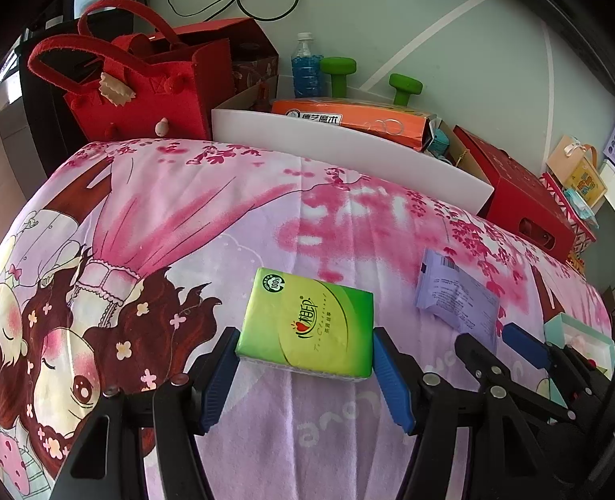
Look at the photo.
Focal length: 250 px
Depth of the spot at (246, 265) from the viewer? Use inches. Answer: 7 inches
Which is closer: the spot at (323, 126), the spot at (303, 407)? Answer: The spot at (303, 407)
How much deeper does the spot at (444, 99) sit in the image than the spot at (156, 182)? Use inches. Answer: 9 inches
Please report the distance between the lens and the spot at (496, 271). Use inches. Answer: 8 inches
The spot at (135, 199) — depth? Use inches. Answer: 8 inches
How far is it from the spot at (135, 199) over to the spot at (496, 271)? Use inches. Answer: 15 inches
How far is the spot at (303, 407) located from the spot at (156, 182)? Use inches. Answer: 9 inches
